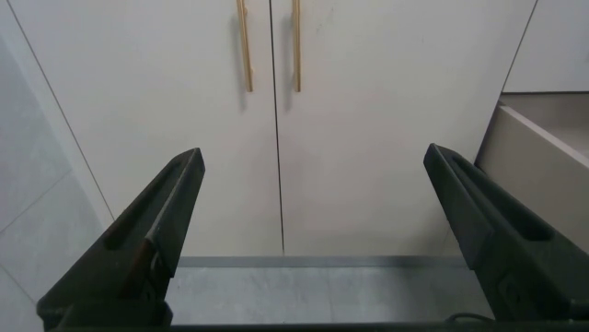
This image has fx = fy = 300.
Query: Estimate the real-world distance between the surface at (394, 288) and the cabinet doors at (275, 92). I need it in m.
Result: 0.625 m
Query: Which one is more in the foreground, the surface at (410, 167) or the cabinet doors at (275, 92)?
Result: The cabinet doors at (275, 92)
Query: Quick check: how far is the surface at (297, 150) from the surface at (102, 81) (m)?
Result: 0.362 m
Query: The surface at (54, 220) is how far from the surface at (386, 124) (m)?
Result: 0.659 m
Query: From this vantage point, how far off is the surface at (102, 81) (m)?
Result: 0.501 m
